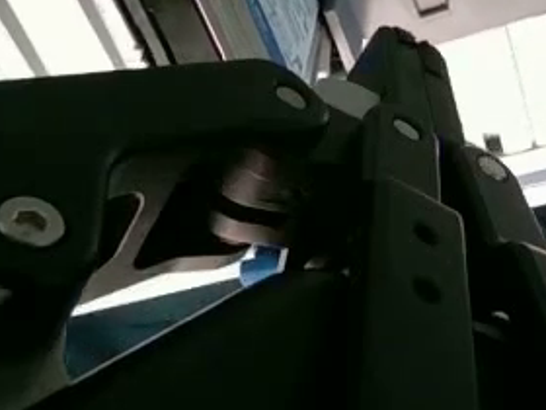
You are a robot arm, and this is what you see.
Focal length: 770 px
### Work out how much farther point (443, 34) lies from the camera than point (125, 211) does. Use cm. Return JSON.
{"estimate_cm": 23.3}

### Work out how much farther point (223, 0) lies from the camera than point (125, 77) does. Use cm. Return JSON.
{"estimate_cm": 9.1}

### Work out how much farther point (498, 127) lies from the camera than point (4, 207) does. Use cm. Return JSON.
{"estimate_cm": 29.1}

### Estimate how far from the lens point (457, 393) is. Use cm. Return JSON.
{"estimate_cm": 7.4}

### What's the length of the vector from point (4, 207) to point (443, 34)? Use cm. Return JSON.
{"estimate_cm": 28.5}

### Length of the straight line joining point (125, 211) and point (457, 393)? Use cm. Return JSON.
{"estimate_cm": 4.9}

